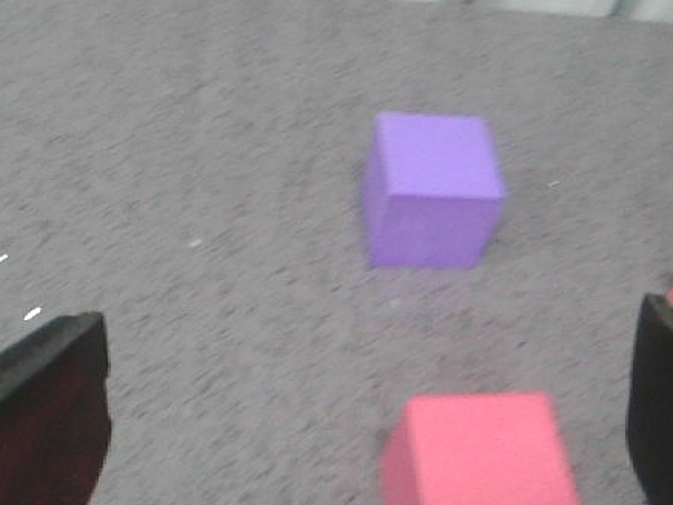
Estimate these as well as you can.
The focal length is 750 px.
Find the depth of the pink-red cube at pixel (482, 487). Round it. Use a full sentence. From where the picture was taken, the pink-red cube at pixel (482, 487) is about 11 in away.
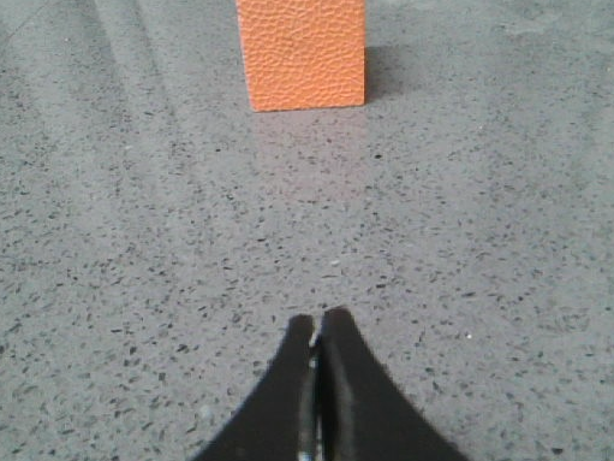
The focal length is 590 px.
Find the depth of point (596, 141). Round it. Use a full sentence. From where the picture was taken, point (596, 141) is about 10 in away.
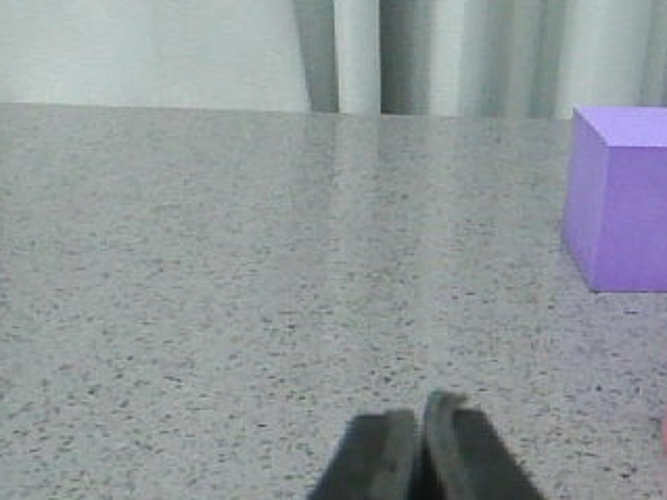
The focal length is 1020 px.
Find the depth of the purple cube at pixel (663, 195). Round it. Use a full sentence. From where the picture was taken, the purple cube at pixel (663, 195) is about 15 in away.
